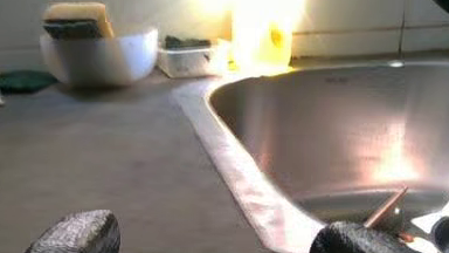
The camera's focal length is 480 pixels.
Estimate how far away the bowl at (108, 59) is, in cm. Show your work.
Physical span ≈ 12.7 cm
Endpoints: (44, 62), (155, 57)
Apparent span = √((155 - 44)² + (62 - 57)²) = 111 px
Distance = focal length · physical span / apparent span = 480 · 12.7 / 111 = 54.9 cm
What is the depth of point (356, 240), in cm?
8.8
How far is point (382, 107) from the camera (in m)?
0.648
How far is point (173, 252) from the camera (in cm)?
22.7
